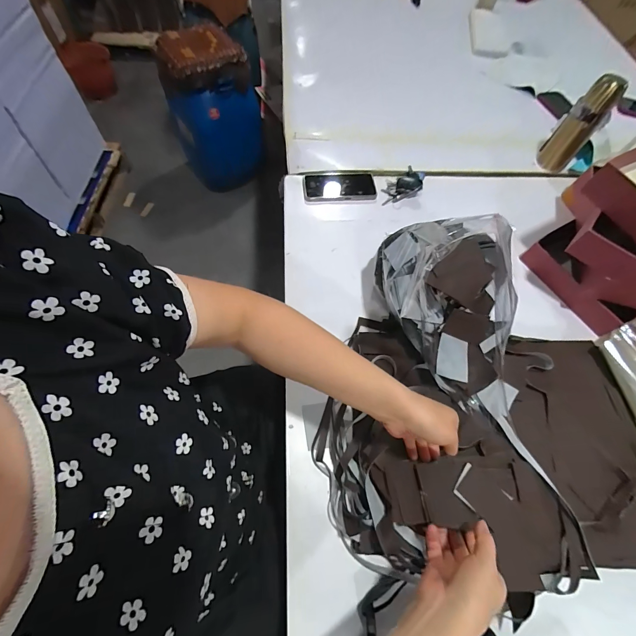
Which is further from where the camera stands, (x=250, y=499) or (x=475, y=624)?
(x=250, y=499)

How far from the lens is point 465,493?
0.424 meters

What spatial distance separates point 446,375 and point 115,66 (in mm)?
2679

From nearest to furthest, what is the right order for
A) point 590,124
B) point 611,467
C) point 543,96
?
point 611,467
point 590,124
point 543,96

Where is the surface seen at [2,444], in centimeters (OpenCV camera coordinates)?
(-17.0, 6.8, 17.2)

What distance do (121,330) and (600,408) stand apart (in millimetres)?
674

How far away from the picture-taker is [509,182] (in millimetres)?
805

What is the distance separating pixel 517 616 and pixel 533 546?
82mm

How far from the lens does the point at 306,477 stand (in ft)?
1.566

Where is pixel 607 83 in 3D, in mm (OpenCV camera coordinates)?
(635, -515, 697)

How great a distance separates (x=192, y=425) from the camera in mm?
280

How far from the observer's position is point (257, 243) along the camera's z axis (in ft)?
5.520

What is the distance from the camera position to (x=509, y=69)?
1.076 meters

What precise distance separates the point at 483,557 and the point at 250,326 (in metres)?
0.347

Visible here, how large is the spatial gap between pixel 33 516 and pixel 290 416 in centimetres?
36.4

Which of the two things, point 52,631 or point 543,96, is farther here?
point 543,96

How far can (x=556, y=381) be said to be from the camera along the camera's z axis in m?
0.525

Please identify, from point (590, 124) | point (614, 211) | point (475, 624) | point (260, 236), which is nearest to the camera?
point (475, 624)

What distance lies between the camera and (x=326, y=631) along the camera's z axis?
0.399m

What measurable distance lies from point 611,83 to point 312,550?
1082mm

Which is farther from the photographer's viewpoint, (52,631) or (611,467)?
(611,467)

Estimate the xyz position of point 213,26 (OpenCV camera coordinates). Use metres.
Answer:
(-0.469, -1.302, 1.420)

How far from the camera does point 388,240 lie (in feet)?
1.814
